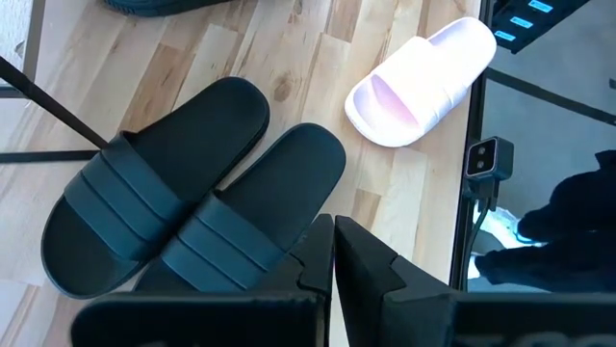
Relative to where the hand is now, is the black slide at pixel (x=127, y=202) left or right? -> left
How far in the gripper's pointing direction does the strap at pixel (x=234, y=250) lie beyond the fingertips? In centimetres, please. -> ~13.2 cm
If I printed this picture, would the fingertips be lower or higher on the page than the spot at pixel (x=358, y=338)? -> higher
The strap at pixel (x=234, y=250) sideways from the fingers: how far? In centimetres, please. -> 7.5 cm to the left
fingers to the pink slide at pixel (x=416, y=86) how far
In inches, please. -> ~11.4 in
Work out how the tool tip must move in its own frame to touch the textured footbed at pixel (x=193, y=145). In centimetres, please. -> 12.5 cm to the left, then 2.0 cm down, then 20.0 cm forward
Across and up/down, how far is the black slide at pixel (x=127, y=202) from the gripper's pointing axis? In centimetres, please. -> 16.3 cm to the left, then 5.4 cm down
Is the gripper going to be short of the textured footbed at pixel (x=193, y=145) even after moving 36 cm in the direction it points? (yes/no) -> no
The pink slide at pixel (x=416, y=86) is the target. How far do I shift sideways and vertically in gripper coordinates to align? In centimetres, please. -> 10.8 cm to the right, then 3.1 cm up
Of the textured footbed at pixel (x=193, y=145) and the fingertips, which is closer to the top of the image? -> the textured footbed at pixel (x=193, y=145)
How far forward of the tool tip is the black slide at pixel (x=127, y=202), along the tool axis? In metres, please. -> ~0.138 m
